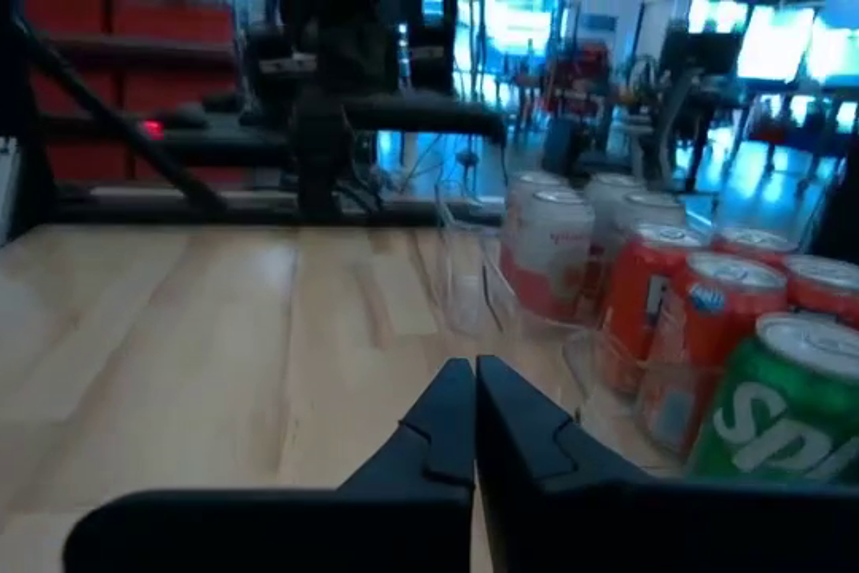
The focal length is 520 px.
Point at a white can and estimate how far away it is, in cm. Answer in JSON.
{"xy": [555, 223], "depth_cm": 43.8}
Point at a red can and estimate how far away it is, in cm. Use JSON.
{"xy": [729, 288], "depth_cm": 29.8}
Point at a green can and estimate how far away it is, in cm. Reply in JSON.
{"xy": [810, 395], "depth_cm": 21.3}
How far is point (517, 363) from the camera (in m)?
0.438
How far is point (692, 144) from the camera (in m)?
4.130
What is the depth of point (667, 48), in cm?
391.7
